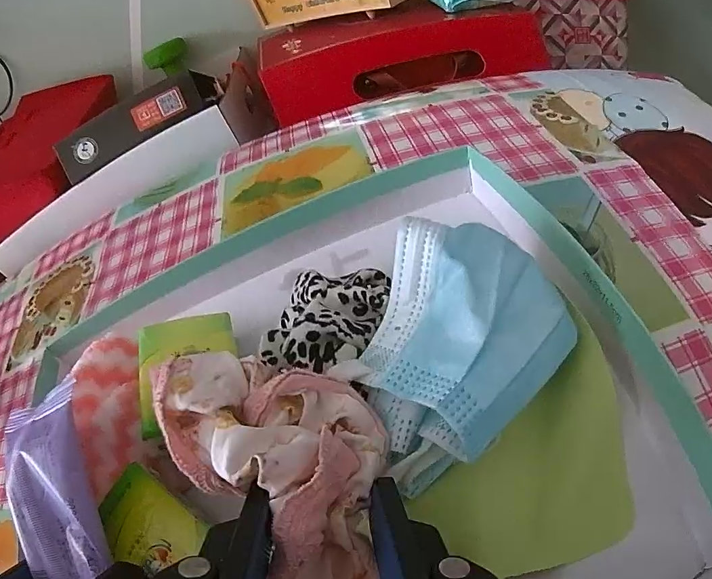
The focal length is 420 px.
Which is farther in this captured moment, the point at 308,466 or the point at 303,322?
the point at 303,322

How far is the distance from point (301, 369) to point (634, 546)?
13.3 centimetres

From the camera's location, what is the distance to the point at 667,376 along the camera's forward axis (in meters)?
0.114

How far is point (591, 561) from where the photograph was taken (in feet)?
0.337

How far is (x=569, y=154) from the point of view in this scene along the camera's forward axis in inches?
9.67

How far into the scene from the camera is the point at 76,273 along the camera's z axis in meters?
0.325

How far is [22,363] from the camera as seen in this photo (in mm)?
274

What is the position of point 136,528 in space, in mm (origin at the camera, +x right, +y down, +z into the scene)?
(-81, 85, 118)

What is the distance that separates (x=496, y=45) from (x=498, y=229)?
33.1 centimetres

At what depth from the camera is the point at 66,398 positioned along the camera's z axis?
0.378 feet

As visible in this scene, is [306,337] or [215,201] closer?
[306,337]

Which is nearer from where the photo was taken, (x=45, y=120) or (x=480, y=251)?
(x=480, y=251)

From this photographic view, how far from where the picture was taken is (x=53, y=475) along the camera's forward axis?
0.336 ft

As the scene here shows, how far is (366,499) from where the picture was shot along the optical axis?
105mm

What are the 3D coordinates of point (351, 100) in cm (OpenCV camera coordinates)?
(0.0, -21.0, 42.7)

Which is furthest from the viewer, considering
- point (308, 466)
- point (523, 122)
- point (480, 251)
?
point (523, 122)

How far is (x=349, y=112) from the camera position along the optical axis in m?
0.349

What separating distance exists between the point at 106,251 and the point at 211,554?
328 mm

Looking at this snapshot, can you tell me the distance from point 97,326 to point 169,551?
16.0 cm

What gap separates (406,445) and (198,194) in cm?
28.6

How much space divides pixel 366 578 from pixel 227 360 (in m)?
0.081

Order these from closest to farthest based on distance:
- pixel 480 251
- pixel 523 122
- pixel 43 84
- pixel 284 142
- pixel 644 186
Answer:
pixel 480 251, pixel 644 186, pixel 523 122, pixel 284 142, pixel 43 84

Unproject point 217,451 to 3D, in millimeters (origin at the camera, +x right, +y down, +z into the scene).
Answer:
(-38, 44, 104)
